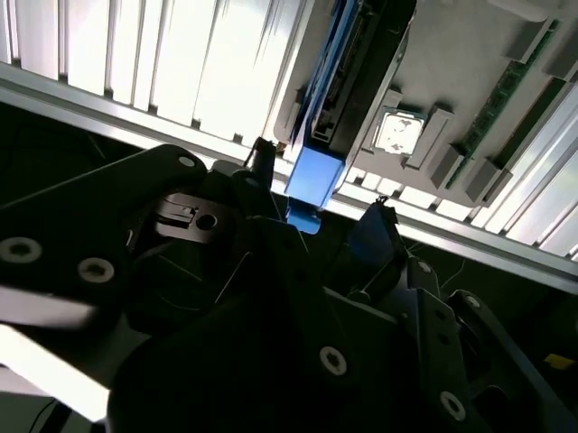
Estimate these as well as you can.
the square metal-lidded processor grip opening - 34 millimeters.
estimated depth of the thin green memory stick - 263 millimeters.
